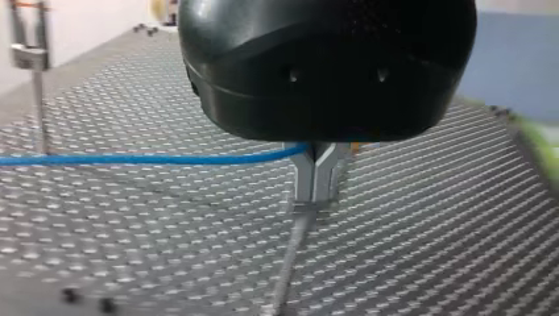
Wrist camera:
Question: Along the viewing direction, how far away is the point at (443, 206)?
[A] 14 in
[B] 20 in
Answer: B

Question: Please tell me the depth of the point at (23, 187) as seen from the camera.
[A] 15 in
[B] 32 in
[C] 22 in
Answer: A

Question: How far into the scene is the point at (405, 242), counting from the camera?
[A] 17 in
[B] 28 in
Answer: A

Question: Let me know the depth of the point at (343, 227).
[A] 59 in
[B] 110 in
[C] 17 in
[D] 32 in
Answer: C

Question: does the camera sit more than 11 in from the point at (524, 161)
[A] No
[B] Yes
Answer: B

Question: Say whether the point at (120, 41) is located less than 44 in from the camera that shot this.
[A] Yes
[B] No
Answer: A

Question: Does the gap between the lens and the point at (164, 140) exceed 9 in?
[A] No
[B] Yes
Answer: B

